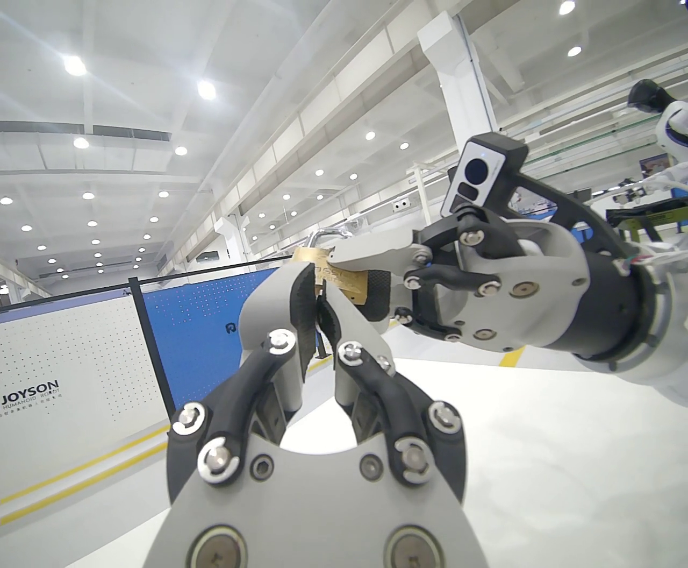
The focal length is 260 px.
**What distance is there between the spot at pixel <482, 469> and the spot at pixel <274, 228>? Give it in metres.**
8.190m

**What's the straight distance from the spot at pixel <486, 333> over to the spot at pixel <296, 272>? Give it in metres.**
About 0.112m apart.

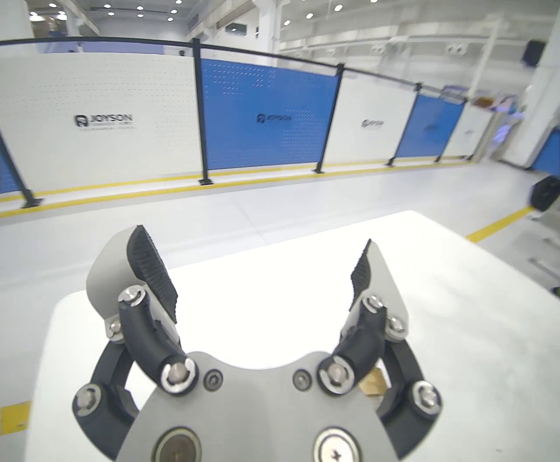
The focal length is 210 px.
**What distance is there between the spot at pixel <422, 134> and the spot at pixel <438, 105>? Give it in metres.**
0.434m

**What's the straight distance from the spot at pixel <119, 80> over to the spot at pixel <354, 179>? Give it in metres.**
About 2.490m apart.

